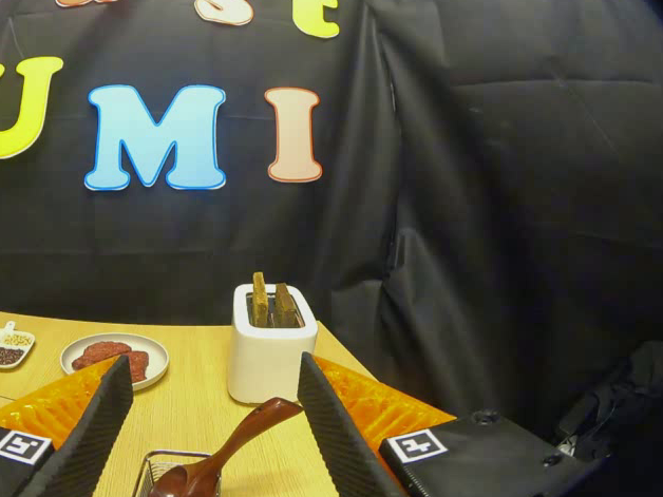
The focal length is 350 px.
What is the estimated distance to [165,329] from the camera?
0.667 meters

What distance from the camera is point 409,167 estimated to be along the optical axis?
96.9 centimetres

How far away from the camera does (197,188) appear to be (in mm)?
810

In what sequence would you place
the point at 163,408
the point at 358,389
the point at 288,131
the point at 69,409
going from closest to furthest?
the point at 69,409 < the point at 358,389 < the point at 163,408 < the point at 288,131

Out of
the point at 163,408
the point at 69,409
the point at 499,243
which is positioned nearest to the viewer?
the point at 69,409

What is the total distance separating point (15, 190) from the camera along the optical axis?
54.5 centimetres

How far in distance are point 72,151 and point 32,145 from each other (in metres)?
0.114

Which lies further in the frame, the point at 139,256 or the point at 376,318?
the point at 376,318

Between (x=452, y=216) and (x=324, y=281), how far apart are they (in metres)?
0.446

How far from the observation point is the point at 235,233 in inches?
35.01

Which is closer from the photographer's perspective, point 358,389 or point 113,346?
point 358,389

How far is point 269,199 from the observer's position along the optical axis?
921mm

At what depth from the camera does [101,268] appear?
2.352ft

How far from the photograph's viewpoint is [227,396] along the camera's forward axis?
0.498 metres

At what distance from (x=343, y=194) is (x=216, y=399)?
2.415 ft

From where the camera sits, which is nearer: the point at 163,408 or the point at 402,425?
the point at 402,425

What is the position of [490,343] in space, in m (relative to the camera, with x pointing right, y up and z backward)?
(0.416, -0.264, -0.753)

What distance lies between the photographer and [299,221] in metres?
0.981

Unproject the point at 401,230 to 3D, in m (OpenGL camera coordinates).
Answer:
(0.212, 0.055, -1.001)

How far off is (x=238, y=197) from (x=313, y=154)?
272mm

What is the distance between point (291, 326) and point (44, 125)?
2.593 ft

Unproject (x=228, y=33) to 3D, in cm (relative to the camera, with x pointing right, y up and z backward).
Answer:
(-24.7, 71.8, -78.0)

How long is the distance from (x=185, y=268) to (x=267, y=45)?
792 mm
